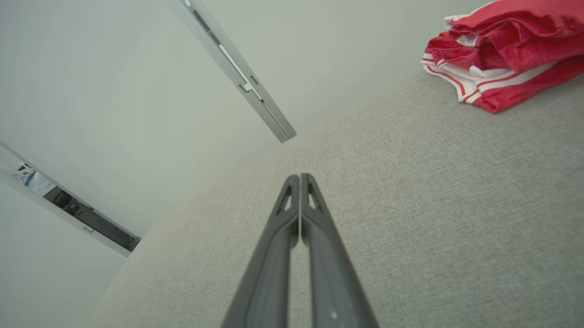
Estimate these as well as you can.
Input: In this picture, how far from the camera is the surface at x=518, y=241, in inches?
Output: 5.9 inches.
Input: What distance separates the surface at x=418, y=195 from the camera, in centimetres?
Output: Somewhere near 21.5 centimetres.
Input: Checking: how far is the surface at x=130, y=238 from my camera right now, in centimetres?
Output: I'd estimate 121.4 centimetres.
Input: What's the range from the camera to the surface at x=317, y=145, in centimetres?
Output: It's 39.7 centimetres away.
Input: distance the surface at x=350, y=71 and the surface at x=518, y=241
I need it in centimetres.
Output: ~68.3 centimetres
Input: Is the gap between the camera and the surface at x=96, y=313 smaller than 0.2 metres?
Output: Nope.
